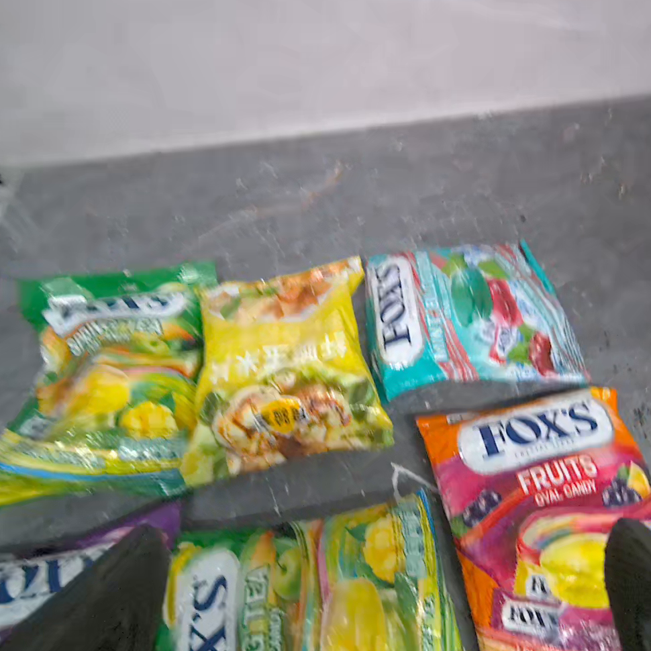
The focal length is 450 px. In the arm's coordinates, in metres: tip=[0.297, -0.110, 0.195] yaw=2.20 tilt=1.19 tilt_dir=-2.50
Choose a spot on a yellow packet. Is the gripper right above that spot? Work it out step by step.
Yellow packet: at (287, 376)
Where the gripper would land: (392, 645)
Offset right in the picture ~ -0.061 m
Offset up in the picture ~ 0.125 m
Picture right, in the arm's axes = (cos(yaw), sin(yaw)) = (cos(2.20), sin(2.20)) = (-0.589, 0.808)
Picture up, in the arm's axes = (-sin(yaw), cos(yaw)) = (-0.808, -0.589)
Move = offset right * picture right + offset up * picture up = -0.061 * (-0.589, 0.808) + 0.125 * (-0.808, -0.589) = (-0.065, -0.123) m
Goal = tip + move = (0.297, -0.110) + (-0.065, -0.123) = (0.232, -0.233) m
Length of the move = sqrt((-0.065)**2 + (-0.123)**2) = 0.139 m
Lined up (within 0.02 m)? 0.139 >= 0.02, so no
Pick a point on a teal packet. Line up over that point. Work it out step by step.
Teal packet: at (475, 316)
Where the gripper would land: (392, 645)
Offset right in the picture ~ 0.062 m
Offset up in the picture ~ 0.175 m
Picture right, in the arm's axes = (cos(yaw), sin(yaw)) = (cos(2.20), sin(2.20)) = (-0.589, 0.808)
Picture up, in the arm's axes = (-sin(yaw), cos(yaw)) = (-0.808, -0.589)
Move = offset right * picture right + offset up * picture up = 0.062 * (-0.589, 0.808) + 0.175 * (-0.808, -0.589) = (-0.178, -0.053) m
Goal = tip + move = (0.297, -0.110) + (-0.178, -0.053) = (0.119, -0.163) m
Length of the move = sqrt((-0.178)**2 + (-0.053)**2) = 0.186 m
Lined up before moving (within 0.02 m)? 0.186 >= 0.02, so no
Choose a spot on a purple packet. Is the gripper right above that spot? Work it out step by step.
Purple packet: at (9, 598)
Where the gripper would land: (392, 645)
Offset right in the picture ~ -0.194 m
Offset up in the picture ~ 0.021 m
Picture right, in the arm's axes = (cos(yaw), sin(yaw)) = (cos(2.20), sin(2.20)) = (-0.589, 0.808)
Picture up, in the arm's axes = (-sin(yaw), cos(yaw)) = (-0.808, -0.589)
Move = offset right * picture right + offset up * picture up = -0.194 * (-0.589, 0.808) + 0.021 * (-0.808, -0.589) = (0.097, -0.169) m
Goal = tip + move = (0.297, -0.110) + (0.097, -0.169) = (0.394, -0.279) m
Length of the move = sqrt(0.097**2 + (-0.169)**2) = 0.195 m
Lined up (within 0.02 m)? 0.195 >= 0.02, so no
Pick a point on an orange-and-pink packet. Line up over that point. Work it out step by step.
Orange-and-pink packet: at (545, 507)
Where the gripper would land: (392, 645)
Offset right in the picture ~ 0.084 m
Offset up in the picture ~ 0.056 m
Picture right, in the arm's axes = (cos(yaw), sin(yaw)) = (cos(2.20), sin(2.20)) = (-0.589, 0.808)
Picture up, in the arm's axes = (-sin(yaw), cos(yaw)) = (-0.808, -0.589)
Move = offset right * picture right + offset up * picture up = 0.084 * (-0.589, 0.808) + 0.056 * (-0.808, -0.589) = (-0.095, 0.035) m
Goal = tip + move = (0.297, -0.110) + (-0.095, 0.035) = (0.202, -0.075) m
Length of the move = sqrt((-0.095)**2 + 0.035**2) = 0.101 m
Lined up before moving (within 0.02 m)? 0.101 >= 0.02, so no
